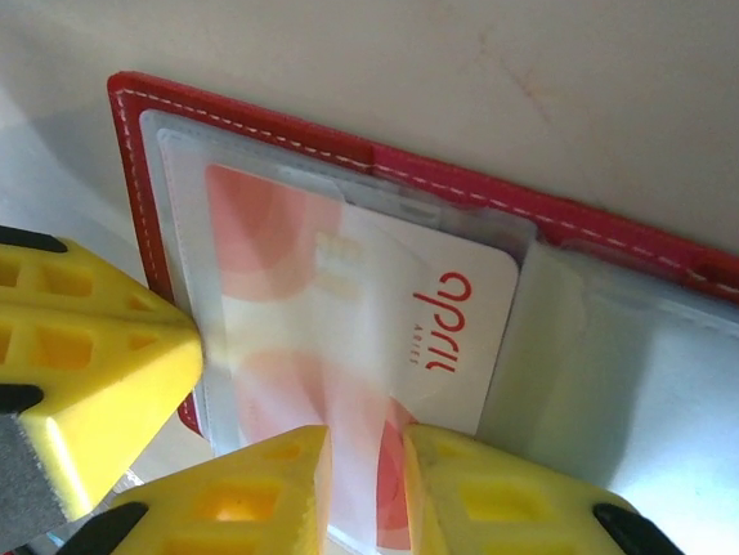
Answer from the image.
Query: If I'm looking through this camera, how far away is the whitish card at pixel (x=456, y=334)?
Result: The camera is separated from the whitish card at pixel (x=456, y=334) by 77 mm.
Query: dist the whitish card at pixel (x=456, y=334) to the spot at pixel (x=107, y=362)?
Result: In the real scene, the whitish card at pixel (x=456, y=334) and the spot at pixel (x=107, y=362) are separated by 64 mm, point to point.
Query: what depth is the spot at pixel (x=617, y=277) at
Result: The range from the camera to the spot at pixel (x=617, y=277) is 61 mm.
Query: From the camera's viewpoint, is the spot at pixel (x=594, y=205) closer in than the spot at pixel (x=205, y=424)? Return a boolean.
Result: true
